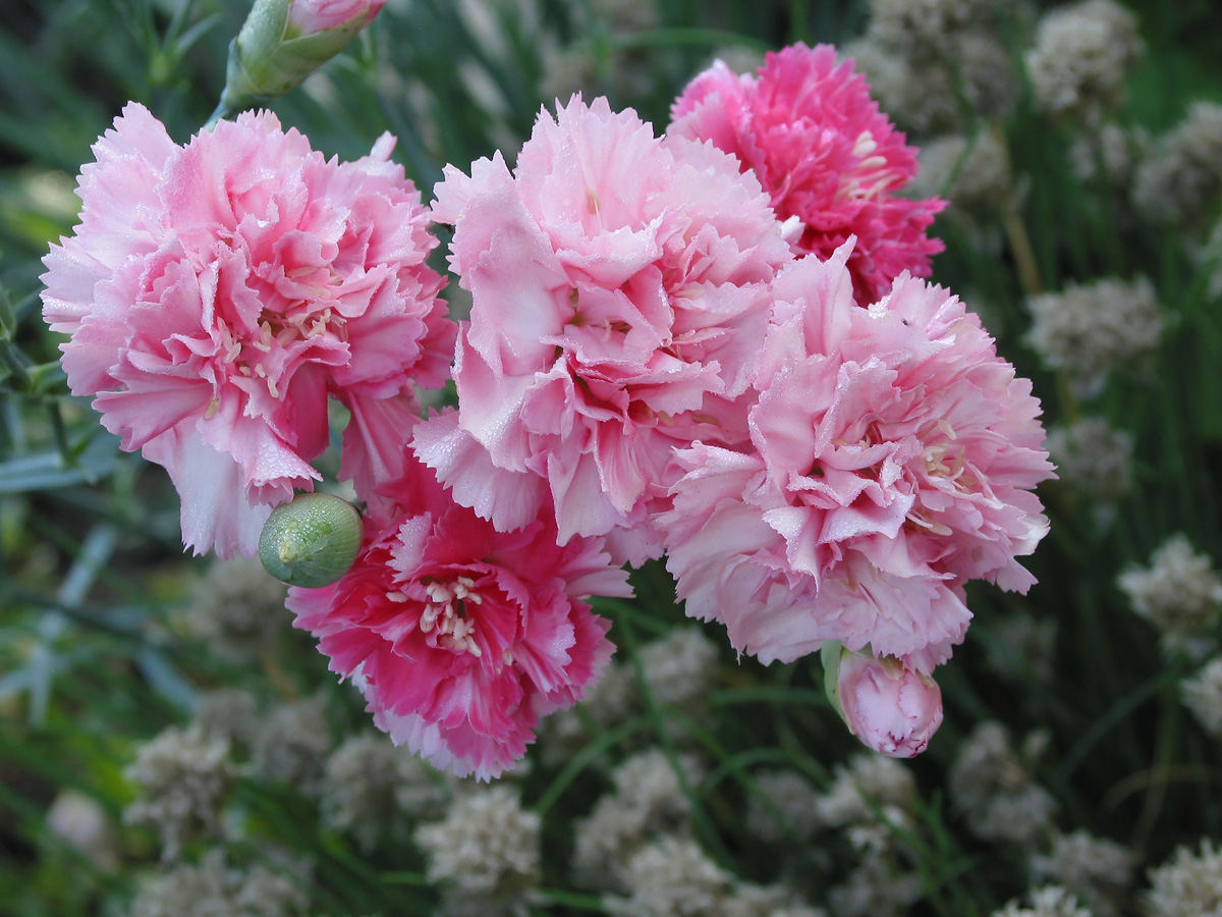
Seen from the camera, the light pink carnation located at 599,320 lies at a depth of 7.8 inches.
The camera sees the carnation bud located at 882,701 at a depth of 7.7 inches.
Point 551,645 is at a depth of 8.2 inches.
